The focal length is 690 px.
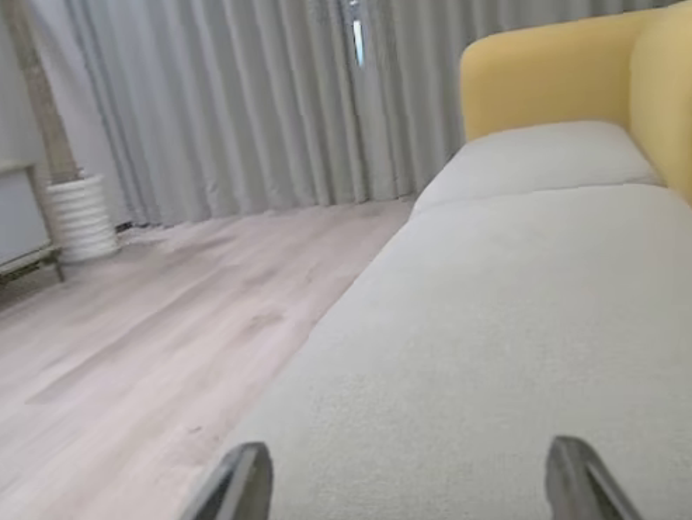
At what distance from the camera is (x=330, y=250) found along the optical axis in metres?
2.803

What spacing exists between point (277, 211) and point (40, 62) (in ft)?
4.097

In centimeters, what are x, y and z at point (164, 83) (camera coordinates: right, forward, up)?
(-91.9, 388.2, 87.7)

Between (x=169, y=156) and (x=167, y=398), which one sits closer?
(x=167, y=398)

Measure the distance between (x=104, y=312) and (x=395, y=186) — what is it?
170.5cm

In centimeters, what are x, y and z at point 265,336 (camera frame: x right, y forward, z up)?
(-22.0, 192.8, -21.2)

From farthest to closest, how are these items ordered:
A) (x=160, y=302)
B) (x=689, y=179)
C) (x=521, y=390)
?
(x=160, y=302)
(x=689, y=179)
(x=521, y=390)

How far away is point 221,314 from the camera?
7.264 feet

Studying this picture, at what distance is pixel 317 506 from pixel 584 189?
103.6 cm

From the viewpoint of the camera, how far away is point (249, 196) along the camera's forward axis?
12.834ft

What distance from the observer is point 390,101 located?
3.583 m

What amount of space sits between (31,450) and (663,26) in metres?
1.818

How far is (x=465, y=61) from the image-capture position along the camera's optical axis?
269.6cm

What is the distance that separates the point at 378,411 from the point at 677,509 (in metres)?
0.254

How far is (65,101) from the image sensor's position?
3.750m

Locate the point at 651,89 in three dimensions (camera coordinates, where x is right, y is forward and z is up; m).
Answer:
(0.788, 1.842, 0.435)

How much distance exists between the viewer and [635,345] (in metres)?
0.620

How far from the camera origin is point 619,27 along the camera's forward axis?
2.440 metres

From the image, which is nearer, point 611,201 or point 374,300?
point 374,300

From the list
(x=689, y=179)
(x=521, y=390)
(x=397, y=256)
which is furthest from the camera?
(x=689, y=179)

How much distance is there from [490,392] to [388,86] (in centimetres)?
313.4

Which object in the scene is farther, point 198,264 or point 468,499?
point 198,264

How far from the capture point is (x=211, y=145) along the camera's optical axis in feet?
12.782
